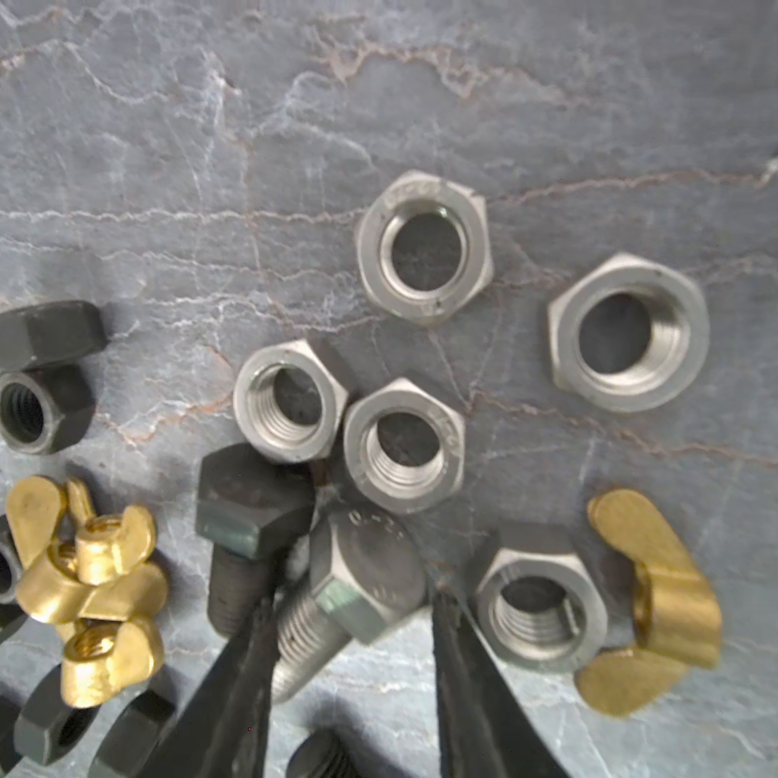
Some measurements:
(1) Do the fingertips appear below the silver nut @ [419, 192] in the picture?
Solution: yes
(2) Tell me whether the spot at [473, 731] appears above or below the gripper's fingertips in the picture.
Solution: below
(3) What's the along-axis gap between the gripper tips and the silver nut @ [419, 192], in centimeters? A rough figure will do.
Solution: 2
